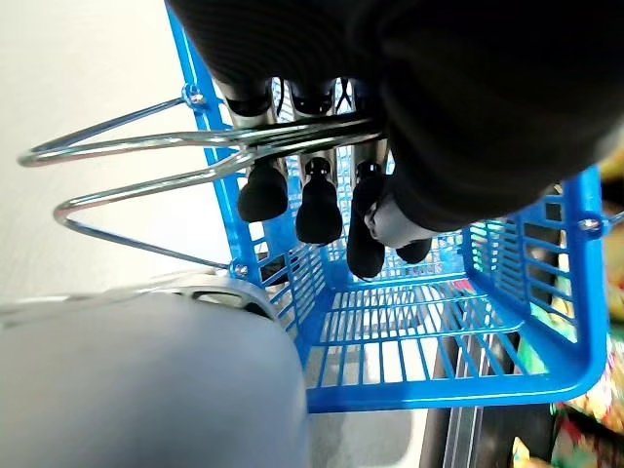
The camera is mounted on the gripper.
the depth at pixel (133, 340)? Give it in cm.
It's roughly 12.0 centimetres from the lens.

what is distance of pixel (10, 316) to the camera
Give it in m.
It's roughly 0.120 metres from the lens.

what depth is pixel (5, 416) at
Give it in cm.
Depth: 7.9 centimetres.

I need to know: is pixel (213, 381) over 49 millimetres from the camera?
Yes

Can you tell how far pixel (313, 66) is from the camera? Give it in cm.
It's 7.1 centimetres away.

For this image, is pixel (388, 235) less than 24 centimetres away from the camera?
Yes

